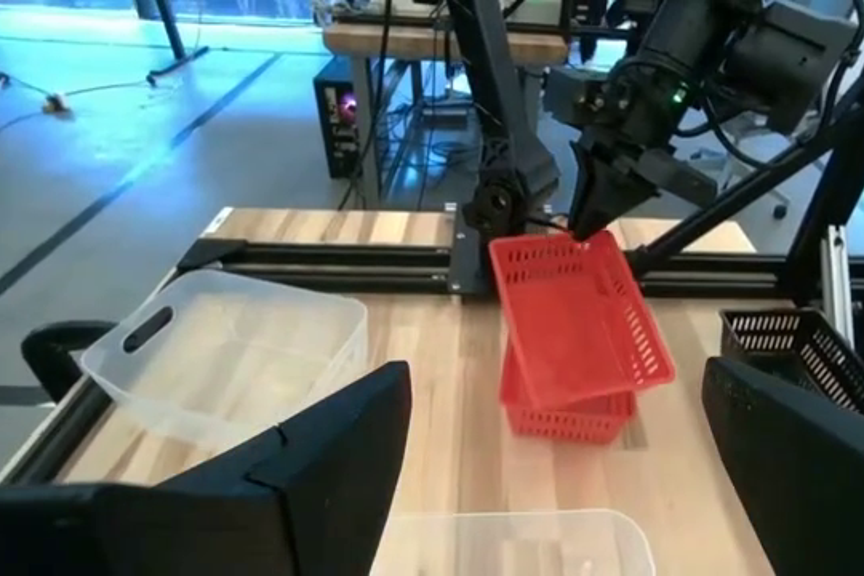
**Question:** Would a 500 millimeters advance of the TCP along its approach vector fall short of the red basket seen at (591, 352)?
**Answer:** no

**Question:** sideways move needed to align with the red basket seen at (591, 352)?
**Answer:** 7 centimeters right

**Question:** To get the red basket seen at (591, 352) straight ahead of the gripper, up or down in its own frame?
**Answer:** down

